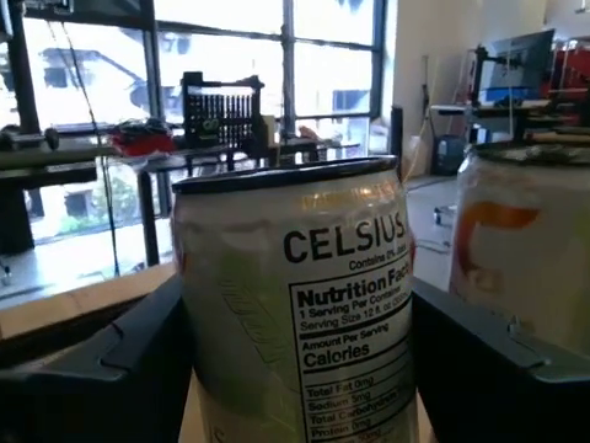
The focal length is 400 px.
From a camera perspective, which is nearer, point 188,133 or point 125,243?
point 188,133

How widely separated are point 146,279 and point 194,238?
1.562 ft

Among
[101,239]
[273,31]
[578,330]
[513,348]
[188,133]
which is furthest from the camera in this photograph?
[273,31]

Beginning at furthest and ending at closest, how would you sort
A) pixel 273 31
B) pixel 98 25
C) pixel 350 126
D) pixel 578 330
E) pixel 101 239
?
pixel 350 126 > pixel 273 31 > pixel 101 239 > pixel 98 25 > pixel 578 330

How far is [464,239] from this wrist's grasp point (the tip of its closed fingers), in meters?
0.078

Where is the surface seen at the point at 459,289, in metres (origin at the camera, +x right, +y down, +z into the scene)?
(0.064, 0.027, 0.161)

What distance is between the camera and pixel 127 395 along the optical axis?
2.12 inches

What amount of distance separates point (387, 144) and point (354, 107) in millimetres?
556

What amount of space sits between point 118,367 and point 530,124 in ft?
10.511

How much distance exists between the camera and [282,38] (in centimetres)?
355.3

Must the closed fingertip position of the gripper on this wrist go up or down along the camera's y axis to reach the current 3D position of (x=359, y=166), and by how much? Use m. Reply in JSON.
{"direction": "up", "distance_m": 0.029}

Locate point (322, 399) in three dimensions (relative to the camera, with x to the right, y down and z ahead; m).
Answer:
(0.005, 0.034, 0.075)

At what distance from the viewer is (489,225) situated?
143mm

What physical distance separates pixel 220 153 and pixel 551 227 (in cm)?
202.0

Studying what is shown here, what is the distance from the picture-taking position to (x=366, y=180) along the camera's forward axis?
3.01 inches

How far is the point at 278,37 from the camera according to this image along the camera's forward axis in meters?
3.519

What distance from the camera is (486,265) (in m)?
0.147

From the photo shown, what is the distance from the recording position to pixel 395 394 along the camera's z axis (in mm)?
82

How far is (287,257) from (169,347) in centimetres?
2.7

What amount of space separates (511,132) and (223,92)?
201.8 cm

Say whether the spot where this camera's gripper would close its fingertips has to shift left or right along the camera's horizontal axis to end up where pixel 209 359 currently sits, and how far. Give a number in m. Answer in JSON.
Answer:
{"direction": "left", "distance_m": 0.021}

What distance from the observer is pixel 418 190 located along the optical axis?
4643 mm

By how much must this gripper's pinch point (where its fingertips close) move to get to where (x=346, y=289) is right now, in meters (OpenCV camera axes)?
(0.006, -0.007, -0.036)

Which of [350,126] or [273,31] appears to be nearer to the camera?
[273,31]

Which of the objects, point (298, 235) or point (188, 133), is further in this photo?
point (188, 133)

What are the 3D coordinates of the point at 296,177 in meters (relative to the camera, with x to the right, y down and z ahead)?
(0.000, -0.008, 0.072)

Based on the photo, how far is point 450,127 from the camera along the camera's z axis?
4.855 m
